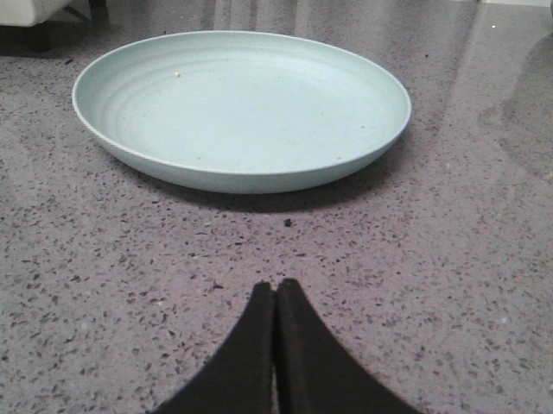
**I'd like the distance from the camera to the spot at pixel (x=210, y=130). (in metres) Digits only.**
0.263

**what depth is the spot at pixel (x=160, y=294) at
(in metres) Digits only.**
0.165

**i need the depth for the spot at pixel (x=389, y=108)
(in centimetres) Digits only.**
27.6

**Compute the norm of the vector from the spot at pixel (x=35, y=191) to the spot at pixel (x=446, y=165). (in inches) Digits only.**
8.9

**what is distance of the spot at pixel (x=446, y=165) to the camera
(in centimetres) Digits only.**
25.7

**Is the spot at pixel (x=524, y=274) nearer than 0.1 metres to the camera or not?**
no

